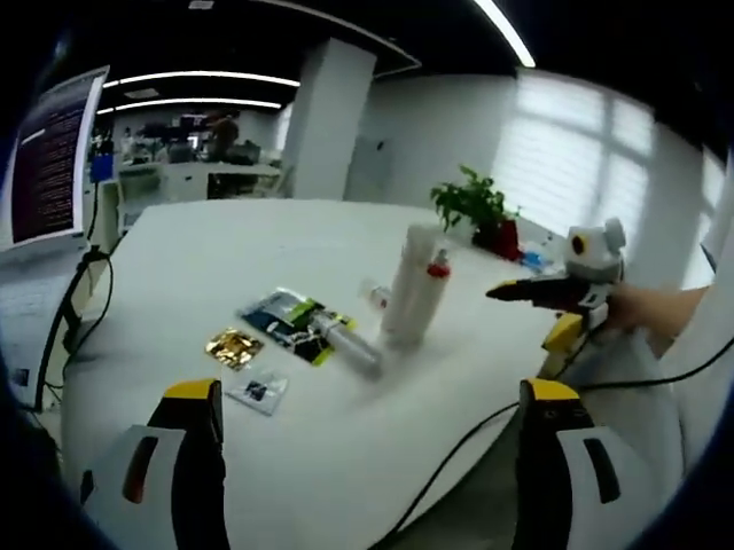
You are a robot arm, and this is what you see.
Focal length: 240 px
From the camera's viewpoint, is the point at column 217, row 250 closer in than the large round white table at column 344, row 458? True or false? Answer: false
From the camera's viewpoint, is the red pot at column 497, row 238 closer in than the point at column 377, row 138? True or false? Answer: true
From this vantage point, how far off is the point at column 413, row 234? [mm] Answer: The depth is 284mm.
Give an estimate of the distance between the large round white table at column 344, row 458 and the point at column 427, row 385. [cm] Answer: I'd say 15.7cm.
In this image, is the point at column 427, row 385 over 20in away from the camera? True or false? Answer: false
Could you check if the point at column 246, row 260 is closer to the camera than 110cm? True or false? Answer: true
